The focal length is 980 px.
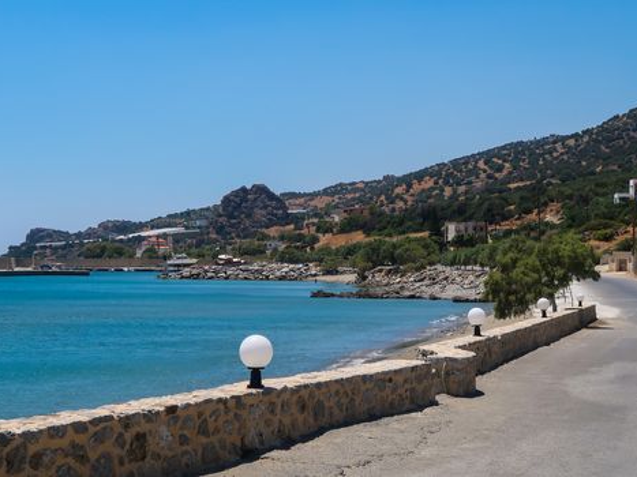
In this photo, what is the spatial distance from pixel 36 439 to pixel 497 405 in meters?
7.02

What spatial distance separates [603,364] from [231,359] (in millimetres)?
23829

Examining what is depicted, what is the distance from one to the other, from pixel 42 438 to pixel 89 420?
44 cm

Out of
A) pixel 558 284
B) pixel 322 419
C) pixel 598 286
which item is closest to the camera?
pixel 322 419

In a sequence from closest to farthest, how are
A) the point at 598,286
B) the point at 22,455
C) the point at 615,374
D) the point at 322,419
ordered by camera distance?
the point at 22,455 < the point at 322,419 < the point at 615,374 < the point at 598,286

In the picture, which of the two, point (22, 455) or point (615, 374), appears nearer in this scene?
point (22, 455)

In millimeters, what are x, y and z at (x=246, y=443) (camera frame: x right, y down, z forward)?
(-645, 1833, 8800)

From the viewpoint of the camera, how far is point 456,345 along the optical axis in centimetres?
1456

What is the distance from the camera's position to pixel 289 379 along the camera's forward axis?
1000 centimetres

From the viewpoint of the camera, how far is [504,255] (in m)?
41.4

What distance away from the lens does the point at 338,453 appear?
9.12 metres

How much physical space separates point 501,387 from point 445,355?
1.36m

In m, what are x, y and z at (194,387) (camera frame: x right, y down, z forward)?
(-3.72, 4.48, 29.64)

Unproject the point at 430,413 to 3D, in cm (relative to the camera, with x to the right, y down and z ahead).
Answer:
(132, 206, 1153)

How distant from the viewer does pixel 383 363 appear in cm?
1211

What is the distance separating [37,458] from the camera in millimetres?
6705

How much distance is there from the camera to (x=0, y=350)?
4691 cm

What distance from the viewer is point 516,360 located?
696 inches

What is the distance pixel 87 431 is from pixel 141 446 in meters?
0.58

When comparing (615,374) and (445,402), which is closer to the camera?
(445,402)

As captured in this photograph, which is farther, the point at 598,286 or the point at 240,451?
the point at 598,286

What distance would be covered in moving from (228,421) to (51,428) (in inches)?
80.2

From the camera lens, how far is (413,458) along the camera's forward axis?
29.6 ft
